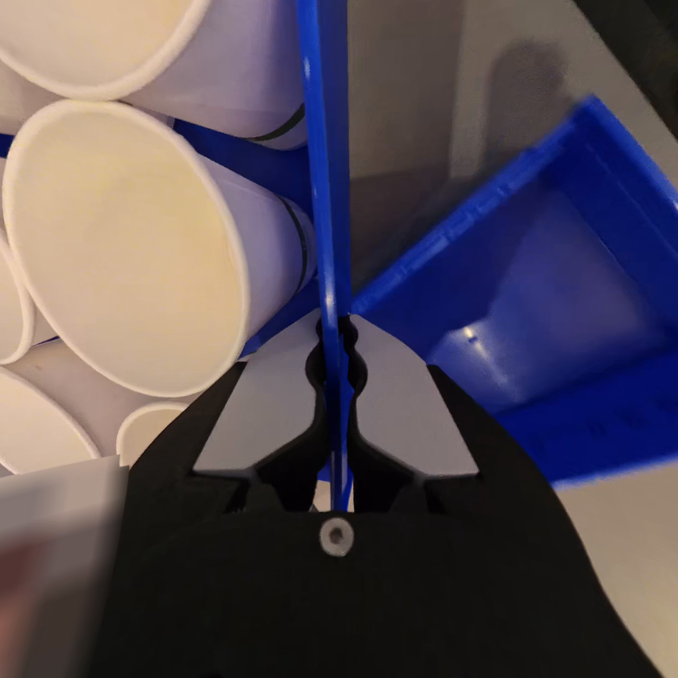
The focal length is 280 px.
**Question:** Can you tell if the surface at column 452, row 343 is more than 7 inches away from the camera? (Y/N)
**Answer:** Y

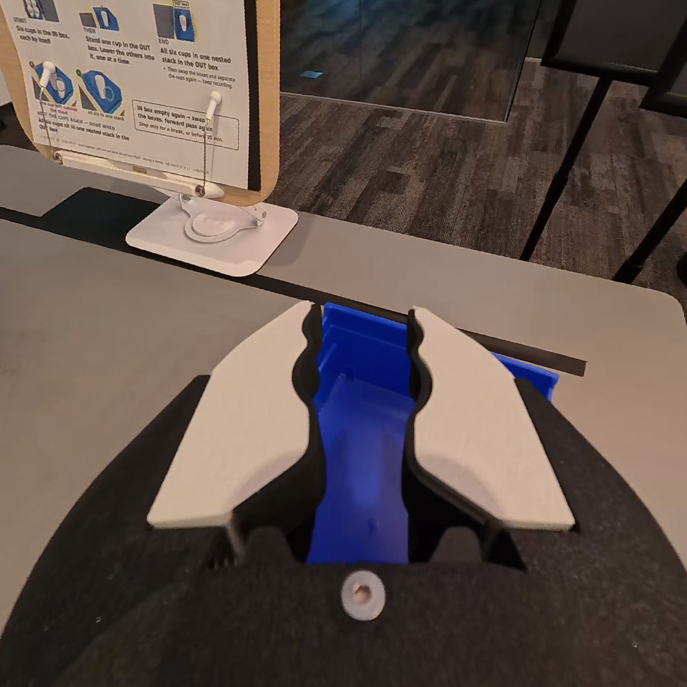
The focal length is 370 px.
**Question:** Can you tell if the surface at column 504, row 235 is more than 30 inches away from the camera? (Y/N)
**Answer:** Y

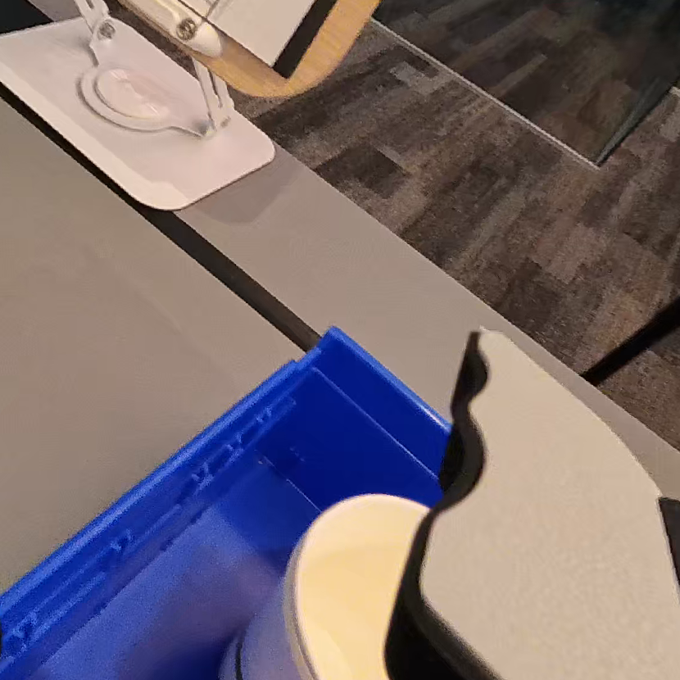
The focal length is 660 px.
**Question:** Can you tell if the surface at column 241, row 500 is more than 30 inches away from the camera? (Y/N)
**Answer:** N

